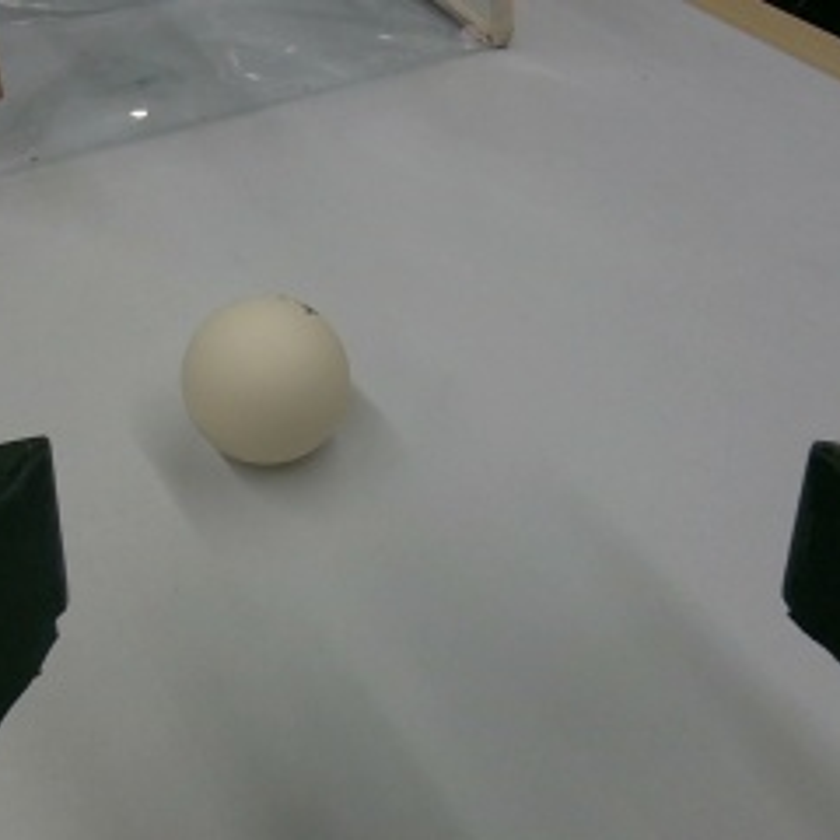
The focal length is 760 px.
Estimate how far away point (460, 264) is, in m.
0.242
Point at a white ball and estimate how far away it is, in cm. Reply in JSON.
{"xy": [264, 372], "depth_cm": 16.6}
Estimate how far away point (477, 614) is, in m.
0.166
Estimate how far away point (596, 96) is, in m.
0.319
